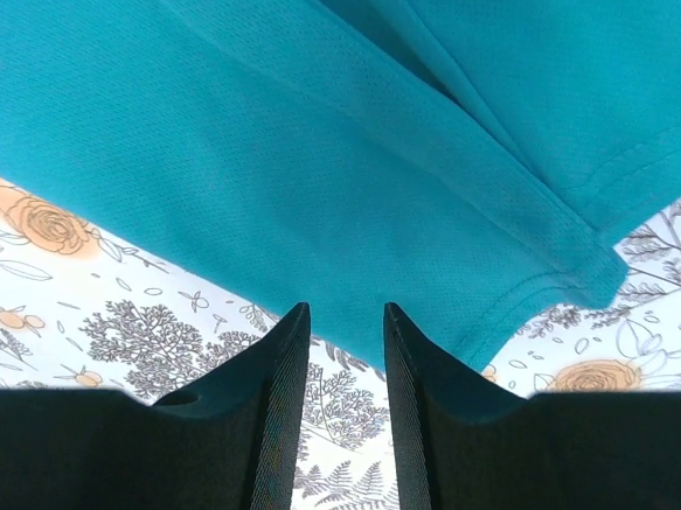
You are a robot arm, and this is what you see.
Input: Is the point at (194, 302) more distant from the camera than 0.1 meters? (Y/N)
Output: Y.
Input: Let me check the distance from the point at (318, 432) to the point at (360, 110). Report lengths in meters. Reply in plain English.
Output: The Euclidean distance from the point at (318, 432) to the point at (360, 110) measures 0.18 meters.
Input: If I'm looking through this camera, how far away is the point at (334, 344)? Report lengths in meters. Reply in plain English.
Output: In camera coordinates, the point at (334, 344) has a depth of 0.19 meters.
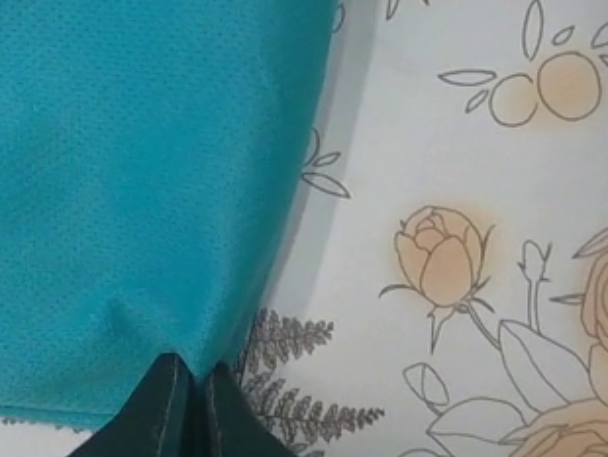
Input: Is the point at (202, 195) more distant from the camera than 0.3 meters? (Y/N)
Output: N.
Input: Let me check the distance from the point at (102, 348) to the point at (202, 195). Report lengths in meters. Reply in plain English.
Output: The Euclidean distance from the point at (102, 348) to the point at (202, 195) measures 0.04 meters.
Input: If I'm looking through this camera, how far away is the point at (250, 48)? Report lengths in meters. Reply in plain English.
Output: In camera coordinates, the point at (250, 48) has a depth of 0.14 meters.
